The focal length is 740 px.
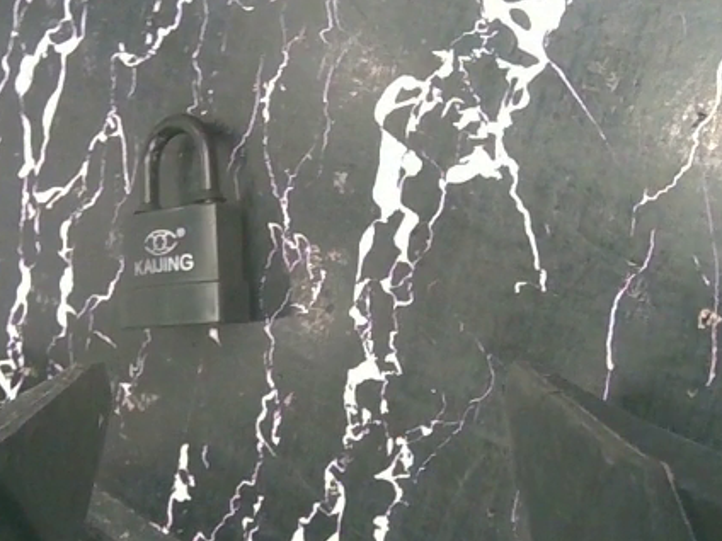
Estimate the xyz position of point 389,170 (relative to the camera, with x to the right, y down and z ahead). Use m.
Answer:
(0.010, -0.036, 0.270)

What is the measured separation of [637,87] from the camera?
22.8cm

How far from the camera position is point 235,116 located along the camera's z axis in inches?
11.94

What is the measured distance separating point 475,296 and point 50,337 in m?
0.227

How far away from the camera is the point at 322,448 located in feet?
0.936

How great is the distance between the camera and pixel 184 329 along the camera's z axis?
0.319 metres

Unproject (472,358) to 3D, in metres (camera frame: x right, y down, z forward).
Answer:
(0.038, 0.030, 0.255)

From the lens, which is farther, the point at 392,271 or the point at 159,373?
the point at 159,373

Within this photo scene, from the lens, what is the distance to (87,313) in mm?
350

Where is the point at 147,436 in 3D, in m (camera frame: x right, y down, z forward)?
(-0.098, 0.076, 0.331)

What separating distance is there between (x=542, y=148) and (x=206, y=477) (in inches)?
7.60

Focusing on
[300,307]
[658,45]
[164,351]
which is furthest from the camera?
[164,351]

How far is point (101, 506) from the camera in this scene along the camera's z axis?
0.350 m

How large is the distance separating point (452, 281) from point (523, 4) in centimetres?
9.4

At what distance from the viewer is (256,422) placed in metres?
0.301

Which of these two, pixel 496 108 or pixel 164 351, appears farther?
pixel 164 351

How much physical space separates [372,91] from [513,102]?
54mm

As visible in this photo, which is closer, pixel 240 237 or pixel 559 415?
pixel 559 415

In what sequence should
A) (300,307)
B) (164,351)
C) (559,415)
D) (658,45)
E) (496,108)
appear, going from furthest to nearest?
1. (164,351)
2. (300,307)
3. (496,108)
4. (658,45)
5. (559,415)

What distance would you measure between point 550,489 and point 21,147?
339 millimetres

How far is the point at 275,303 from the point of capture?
0.295 m

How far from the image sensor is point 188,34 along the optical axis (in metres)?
0.316

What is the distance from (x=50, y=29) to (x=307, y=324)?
208 mm
